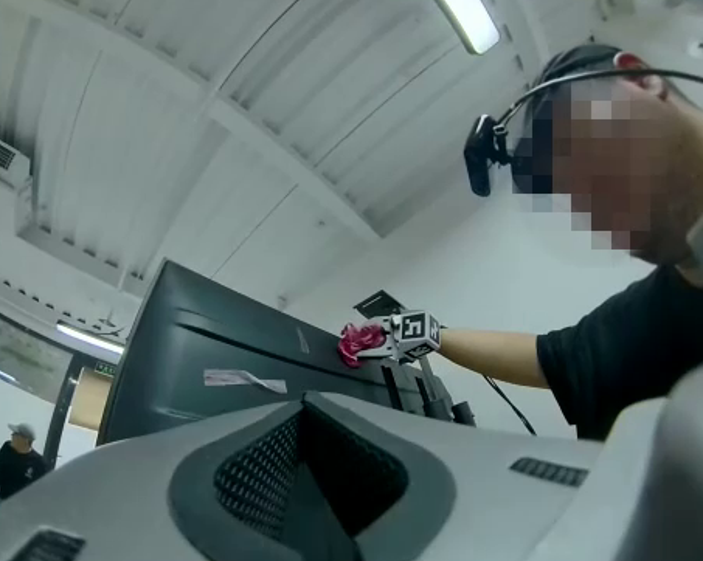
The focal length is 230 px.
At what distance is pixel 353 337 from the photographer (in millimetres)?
519

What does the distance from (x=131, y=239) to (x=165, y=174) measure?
720 mm

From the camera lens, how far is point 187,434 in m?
0.060

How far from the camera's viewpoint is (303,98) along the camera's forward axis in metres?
1.109

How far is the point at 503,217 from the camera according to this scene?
129.7 centimetres

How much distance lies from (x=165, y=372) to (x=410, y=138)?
68.73 inches

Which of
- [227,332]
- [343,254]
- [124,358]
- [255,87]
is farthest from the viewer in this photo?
[343,254]

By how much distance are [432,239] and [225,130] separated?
1451 mm

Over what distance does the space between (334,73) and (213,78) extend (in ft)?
2.143

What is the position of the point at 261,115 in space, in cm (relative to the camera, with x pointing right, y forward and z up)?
(-47.4, 111.1, 95.9)

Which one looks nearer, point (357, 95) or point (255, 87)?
point (255, 87)

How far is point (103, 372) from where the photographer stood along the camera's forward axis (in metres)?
1.980

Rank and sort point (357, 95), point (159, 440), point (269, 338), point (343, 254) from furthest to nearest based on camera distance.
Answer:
1. point (343, 254)
2. point (357, 95)
3. point (269, 338)
4. point (159, 440)

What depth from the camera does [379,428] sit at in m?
0.076

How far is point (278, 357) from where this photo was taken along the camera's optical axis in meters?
0.354

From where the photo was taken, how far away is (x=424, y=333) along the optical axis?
442 mm

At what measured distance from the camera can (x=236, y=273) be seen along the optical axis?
76.34 inches

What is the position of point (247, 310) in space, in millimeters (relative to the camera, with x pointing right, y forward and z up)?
(-178, 374, -53)

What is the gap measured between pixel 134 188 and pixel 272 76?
1183 mm

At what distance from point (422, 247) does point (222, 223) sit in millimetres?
1441

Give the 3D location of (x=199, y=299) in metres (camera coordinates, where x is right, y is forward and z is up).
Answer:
(-0.226, 0.302, -0.029)

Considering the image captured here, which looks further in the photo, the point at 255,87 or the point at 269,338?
the point at 255,87

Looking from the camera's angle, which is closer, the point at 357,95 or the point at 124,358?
the point at 124,358
